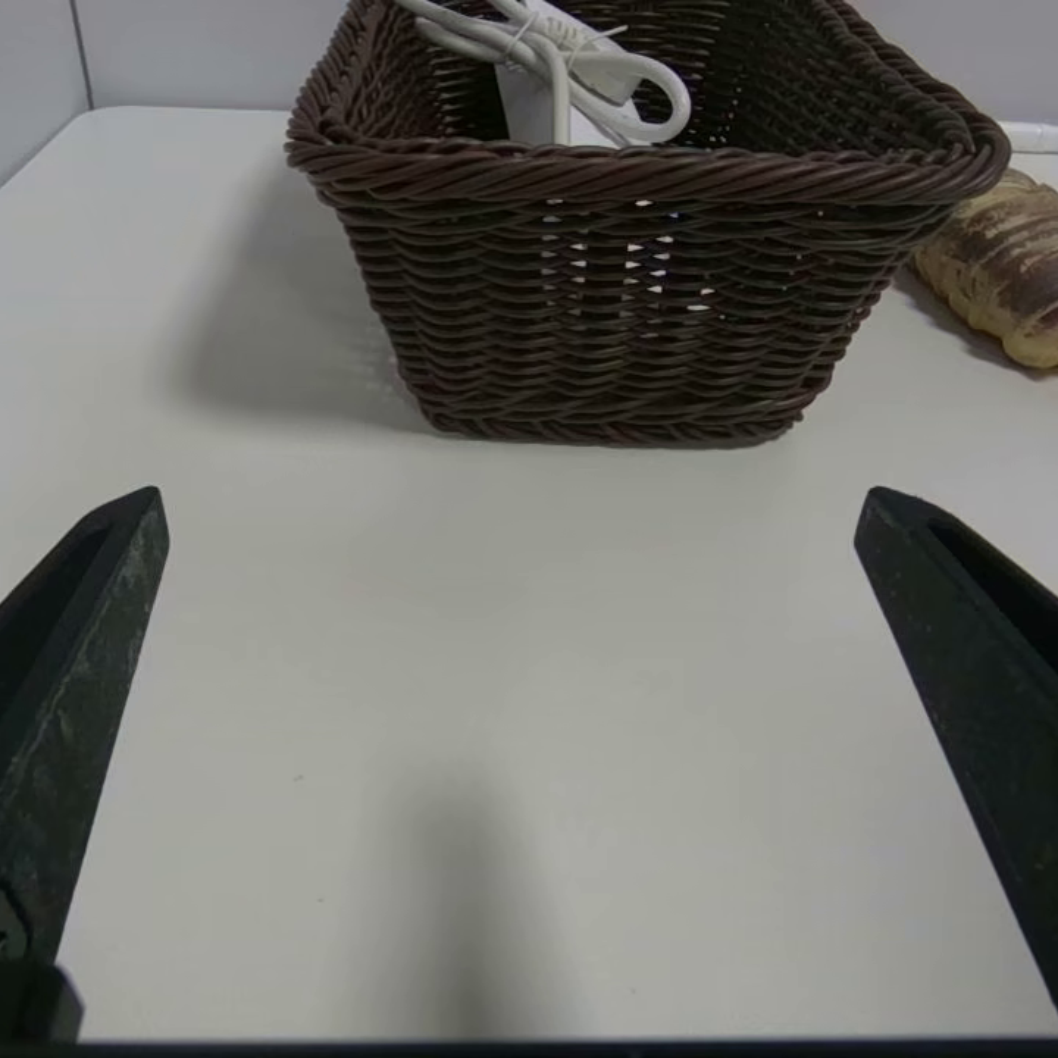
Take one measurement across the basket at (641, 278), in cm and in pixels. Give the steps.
Physical size ≈ 16.5 cm
Edges: (341, 224), (944, 224)
Apparent size = 944 - 341 = 603 px
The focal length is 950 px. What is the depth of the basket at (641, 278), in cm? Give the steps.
Distance from the camera = focal length * physical size / apparent size = 950 * 16.5 / 603 = 26.0 cm
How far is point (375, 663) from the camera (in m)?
0.27
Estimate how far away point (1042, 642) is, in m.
0.09
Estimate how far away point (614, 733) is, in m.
0.25
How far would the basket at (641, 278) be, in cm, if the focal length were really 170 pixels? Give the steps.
Distance from the camera = focal length * physical size / apparent size = 170 * 16.5 / 603 = 4.7 cm
